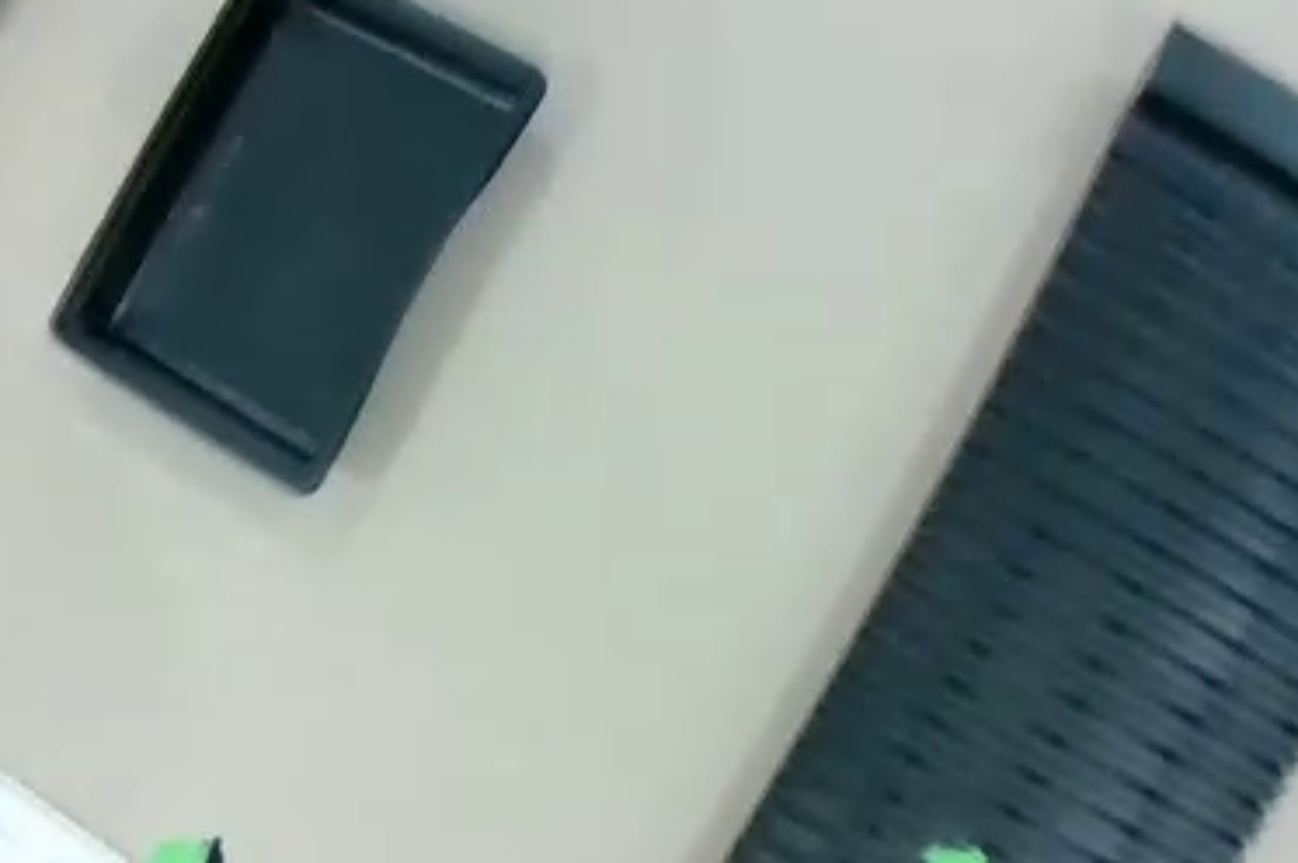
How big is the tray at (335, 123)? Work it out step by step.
Real span: about 18.7 cm
Edges: (175, 416), (409, 4)
Apparent span = sqrt((409 - 175)^2 + (416 - 4)^2) = 474 px
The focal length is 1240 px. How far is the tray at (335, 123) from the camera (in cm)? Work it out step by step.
Distance = focal length * real span / apparent span = 1240 * 18.7 / 474 = 48.9 cm
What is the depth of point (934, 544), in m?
0.436
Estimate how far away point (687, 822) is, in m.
0.481
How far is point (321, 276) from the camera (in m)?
0.494
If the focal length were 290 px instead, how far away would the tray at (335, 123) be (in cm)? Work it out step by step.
Distance = focal length * real span / apparent span = 290 * 18.7 / 474 = 11.4 cm
